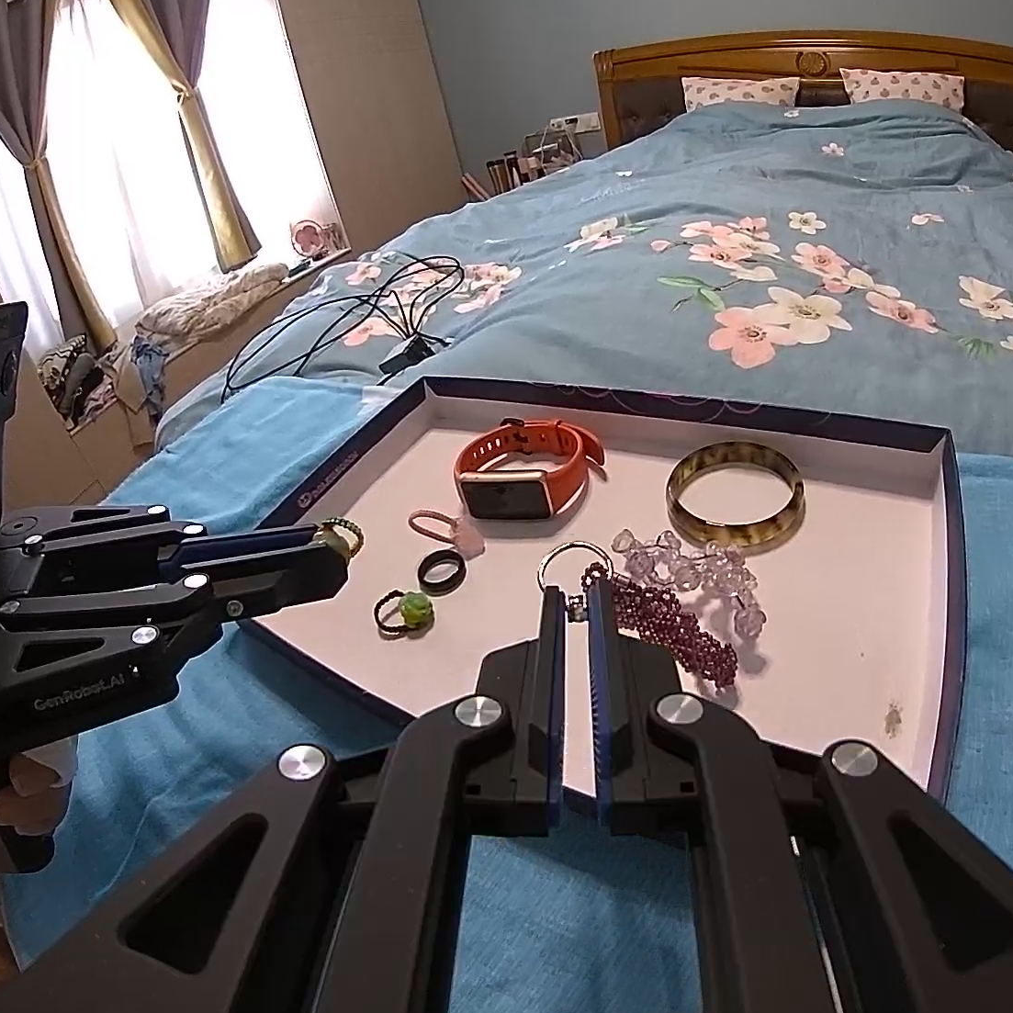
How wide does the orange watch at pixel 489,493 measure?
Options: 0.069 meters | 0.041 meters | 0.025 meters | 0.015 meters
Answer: 0.069 meters
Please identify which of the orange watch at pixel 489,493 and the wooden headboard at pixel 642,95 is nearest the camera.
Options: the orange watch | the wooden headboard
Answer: the orange watch
